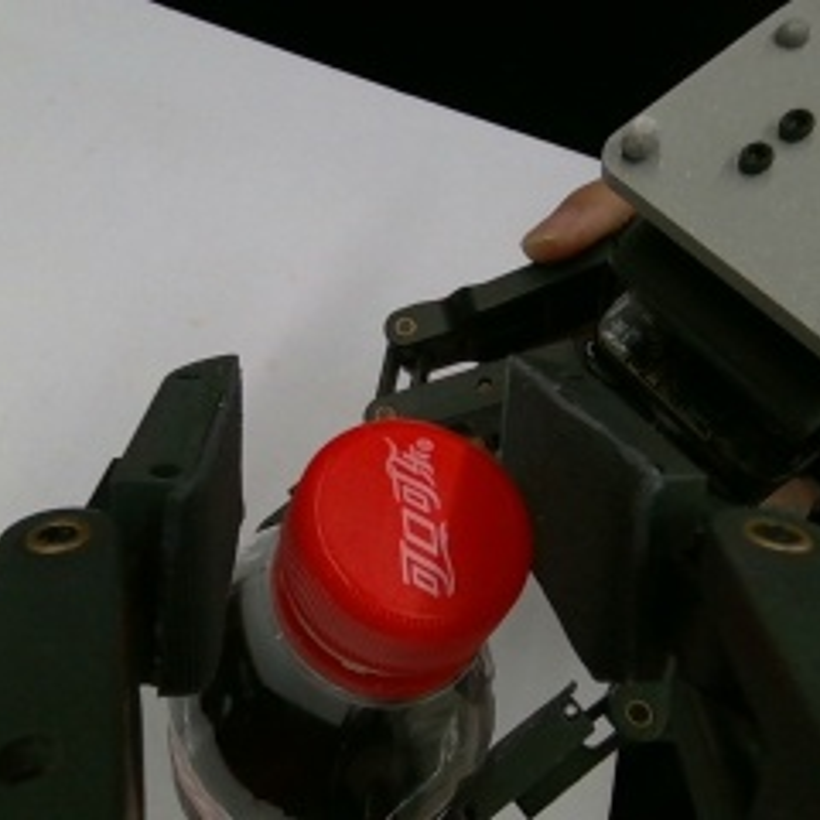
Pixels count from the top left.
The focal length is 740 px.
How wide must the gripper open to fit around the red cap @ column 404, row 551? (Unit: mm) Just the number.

28

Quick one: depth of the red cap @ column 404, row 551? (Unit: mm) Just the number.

86

